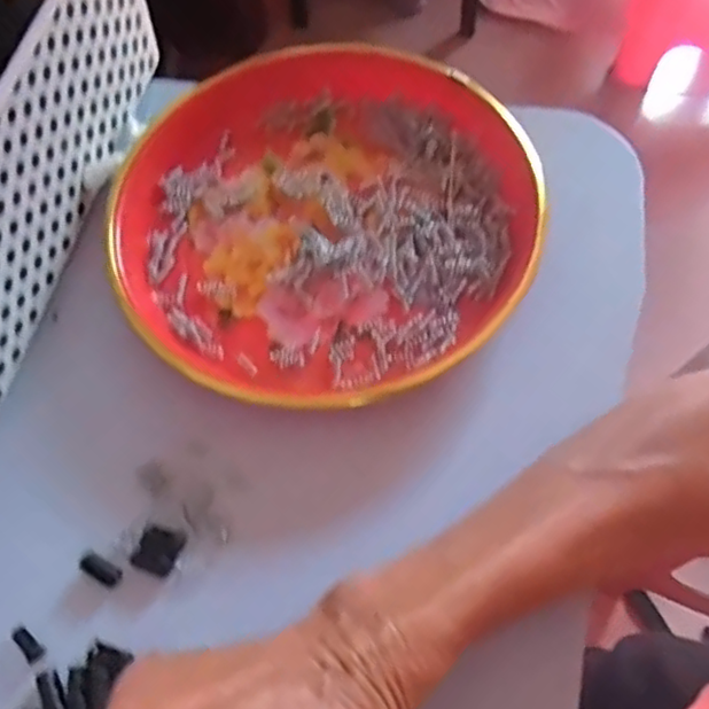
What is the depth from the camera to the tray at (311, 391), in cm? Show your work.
Edges: (105, 225), (545, 225)
True size across the line of sight ≈ 23.2 cm
Size in the image = 545 − 105 = 440 px
Focal length ≈ 740 px
Depth = focal length × true size ÷ size in the image = 740 × 23.2 ÷ 440 = 39.0 cm
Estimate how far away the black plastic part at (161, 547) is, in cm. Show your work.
Edges: (181, 529), (158, 577)
True size across the line of sight ≈ 2.3 cm
Size in the image = √((181 − 158)² + (577 − 529)²) = 53 px
Depth = focal length × true size ÷ size in the image = 740 × 2.3 ÷ 53 = 32.1 cm
